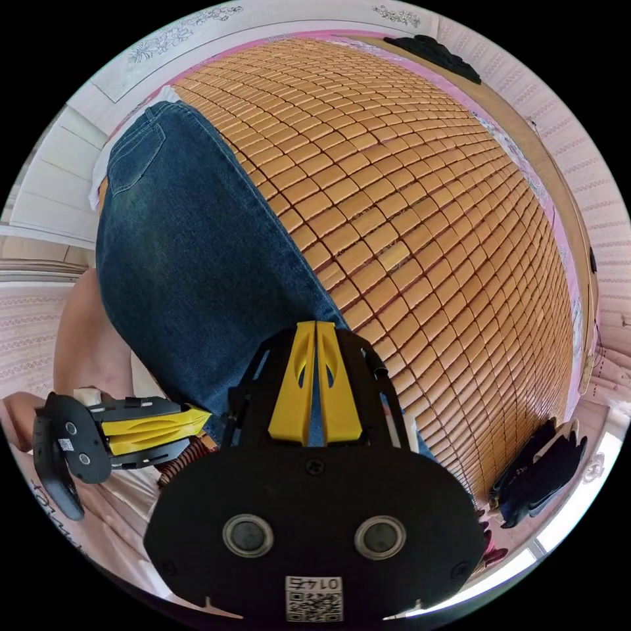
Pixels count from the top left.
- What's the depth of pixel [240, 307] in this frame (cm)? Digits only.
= 16.7
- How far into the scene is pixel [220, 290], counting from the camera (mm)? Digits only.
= 163
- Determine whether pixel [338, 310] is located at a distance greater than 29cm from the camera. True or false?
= false
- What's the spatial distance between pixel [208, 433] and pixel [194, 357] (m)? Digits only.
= 0.104
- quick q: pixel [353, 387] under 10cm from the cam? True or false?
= true
